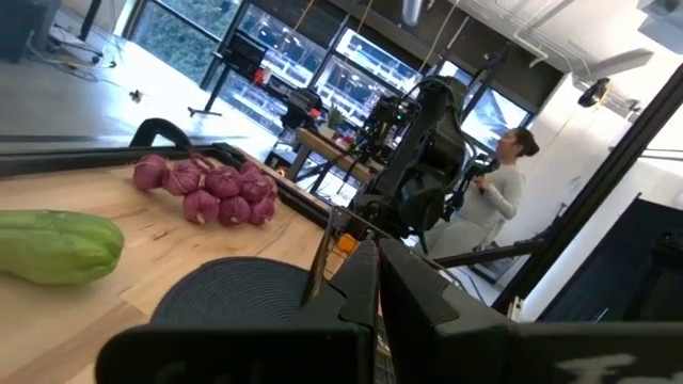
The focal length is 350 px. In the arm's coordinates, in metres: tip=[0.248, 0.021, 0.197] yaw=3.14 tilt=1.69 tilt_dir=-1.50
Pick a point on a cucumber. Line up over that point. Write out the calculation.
Cucumber: pixel (60, 245)
Where the gripper would land: below the image
Error right in the image ≈ -0.166 m
Error up in the image ≈ 0.146 m
Image right, in the arm's axes = (cos(yaw), sin(yaw)) = (cos(3.14), sin(3.14)) = (-1.000, 0.002)
Image up, in the arm's axes = (-sin(yaw), cos(yaw)) = (-0.002, -1.000)
Move = error right × image right + error up × image up = -0.166 × (-1.000, 0.002) + 0.146 × (-0.002, -1.000) = (0.166, -0.146) m
Target = tip + move = (0.248, 0.021) + (0.166, -0.146) = (0.414, -0.125) m
Length of the move = √(0.166² + (-0.146)²) = 0.221 m
Lined up to begin with (within 0.02 m)? 0.221 ≥ 0.02, so no
